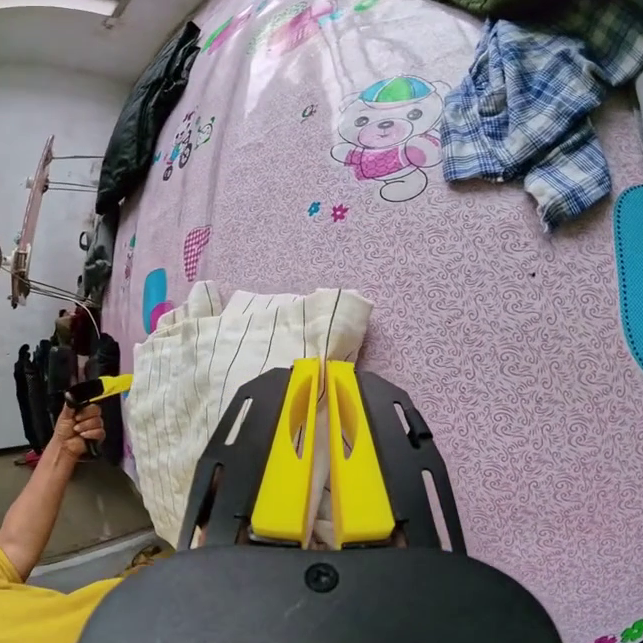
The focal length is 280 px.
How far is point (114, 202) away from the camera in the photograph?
0.75 meters

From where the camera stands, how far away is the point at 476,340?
0.17m

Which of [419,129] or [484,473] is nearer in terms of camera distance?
[484,473]

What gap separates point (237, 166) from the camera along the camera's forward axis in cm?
34.4

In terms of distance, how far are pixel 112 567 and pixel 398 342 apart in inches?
104.88

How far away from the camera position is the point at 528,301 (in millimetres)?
148

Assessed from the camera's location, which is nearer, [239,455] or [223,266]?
[239,455]

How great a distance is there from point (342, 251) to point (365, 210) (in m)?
0.04

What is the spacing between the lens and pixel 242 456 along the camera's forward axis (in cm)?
7.0

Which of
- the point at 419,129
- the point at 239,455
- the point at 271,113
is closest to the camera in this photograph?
the point at 239,455

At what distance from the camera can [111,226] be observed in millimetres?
802

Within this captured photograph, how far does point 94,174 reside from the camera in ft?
4.38

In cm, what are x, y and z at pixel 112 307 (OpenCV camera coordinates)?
(-67.0, -6.6, 76.2)

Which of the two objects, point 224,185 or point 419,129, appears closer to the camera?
point 419,129

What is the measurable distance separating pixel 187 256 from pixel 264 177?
0.622ft

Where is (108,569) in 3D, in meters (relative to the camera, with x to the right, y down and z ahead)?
(-1.654, 1.813, 1.189)

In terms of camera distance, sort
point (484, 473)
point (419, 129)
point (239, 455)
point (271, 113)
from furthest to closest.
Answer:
point (271, 113) > point (419, 129) > point (484, 473) > point (239, 455)

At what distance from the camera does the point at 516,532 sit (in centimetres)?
12.9

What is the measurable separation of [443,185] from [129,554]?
8.875 feet

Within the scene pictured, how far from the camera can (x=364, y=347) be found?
0.705 ft

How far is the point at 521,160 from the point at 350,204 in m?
0.14

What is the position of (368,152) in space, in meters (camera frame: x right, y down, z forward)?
(0.041, -0.150, 0.225)
